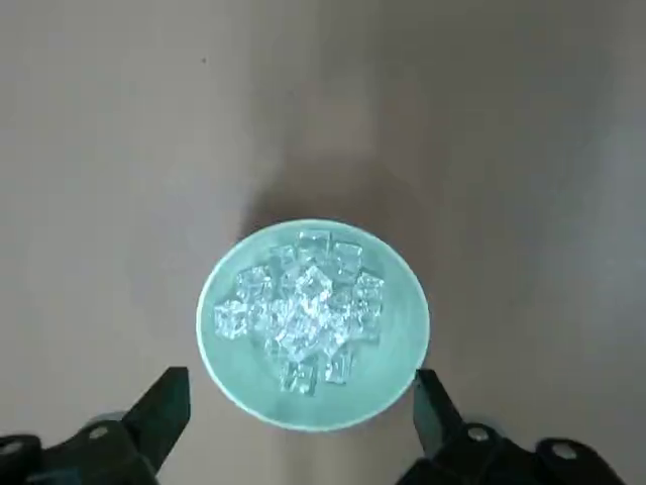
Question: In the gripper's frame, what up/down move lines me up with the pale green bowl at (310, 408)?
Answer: down: 7.0 centimeters

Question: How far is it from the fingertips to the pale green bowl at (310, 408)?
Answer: 12.1 centimeters

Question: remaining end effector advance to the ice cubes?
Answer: 10.3 centimeters

